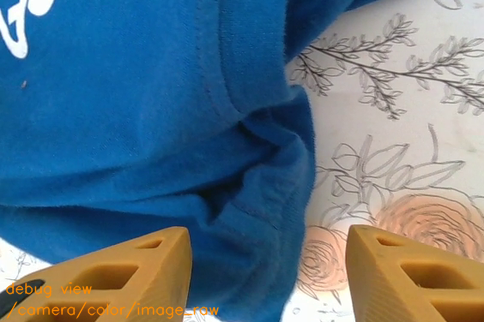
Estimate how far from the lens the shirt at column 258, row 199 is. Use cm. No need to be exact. 11 cm
